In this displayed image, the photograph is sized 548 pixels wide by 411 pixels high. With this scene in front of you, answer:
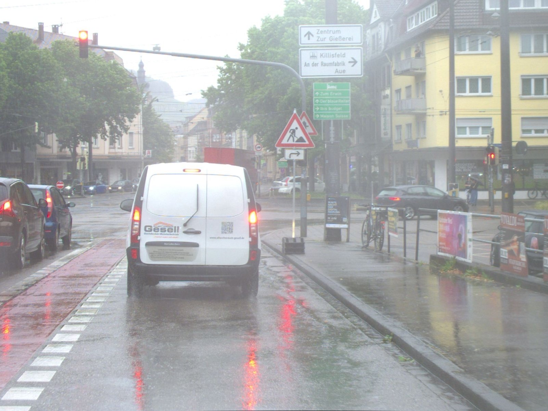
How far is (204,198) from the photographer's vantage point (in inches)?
584

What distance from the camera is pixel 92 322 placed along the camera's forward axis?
508 inches

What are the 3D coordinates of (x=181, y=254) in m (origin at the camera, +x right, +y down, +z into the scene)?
(-1.16, 0.61, 14.78)

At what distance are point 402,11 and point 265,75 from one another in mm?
4115

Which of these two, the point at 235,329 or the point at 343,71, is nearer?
the point at 235,329

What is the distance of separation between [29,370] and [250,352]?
5363 millimetres

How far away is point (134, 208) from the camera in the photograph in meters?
17.4

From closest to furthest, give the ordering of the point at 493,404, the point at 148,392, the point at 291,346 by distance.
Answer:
1. the point at 493,404
2. the point at 148,392
3. the point at 291,346

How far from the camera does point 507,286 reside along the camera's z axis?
16801 millimetres

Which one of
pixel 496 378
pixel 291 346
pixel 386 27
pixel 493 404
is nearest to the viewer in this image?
pixel 493 404

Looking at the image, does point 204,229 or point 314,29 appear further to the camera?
point 314,29

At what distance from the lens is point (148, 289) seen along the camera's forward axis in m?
14.8

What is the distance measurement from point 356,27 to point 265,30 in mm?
2513

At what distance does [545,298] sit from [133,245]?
5.24m

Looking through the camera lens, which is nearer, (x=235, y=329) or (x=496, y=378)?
(x=496, y=378)

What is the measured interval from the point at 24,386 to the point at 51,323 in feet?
13.4

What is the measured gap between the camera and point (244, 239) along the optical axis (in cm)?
1490

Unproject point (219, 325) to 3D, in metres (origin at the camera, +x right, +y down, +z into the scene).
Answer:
(-0.69, 1.50, 14.81)

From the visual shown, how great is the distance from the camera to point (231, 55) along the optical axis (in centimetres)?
3244

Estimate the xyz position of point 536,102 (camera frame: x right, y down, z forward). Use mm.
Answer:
(17235, -6707, 76904)

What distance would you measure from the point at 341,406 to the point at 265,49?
1001 centimetres

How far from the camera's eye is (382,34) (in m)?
32.1

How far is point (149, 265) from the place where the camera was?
583 inches
